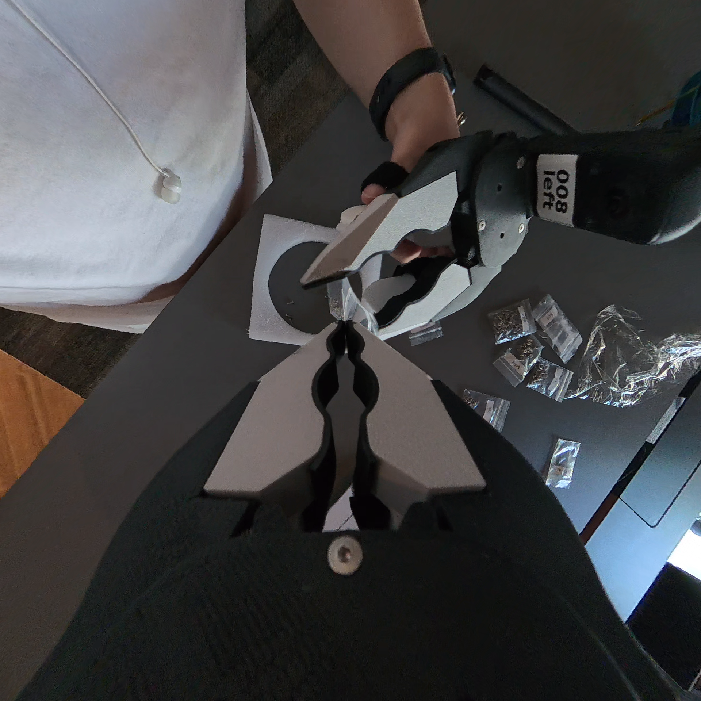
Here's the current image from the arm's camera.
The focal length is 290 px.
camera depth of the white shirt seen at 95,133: 14.7 centimeters
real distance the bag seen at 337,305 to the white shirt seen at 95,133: 14.9 centimeters
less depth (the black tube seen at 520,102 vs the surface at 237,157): the surface at 237,157
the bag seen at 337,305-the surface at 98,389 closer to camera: the bag seen at 337,305
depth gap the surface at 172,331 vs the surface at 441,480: 20.7 centimeters
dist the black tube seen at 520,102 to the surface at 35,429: 177.6 centimeters
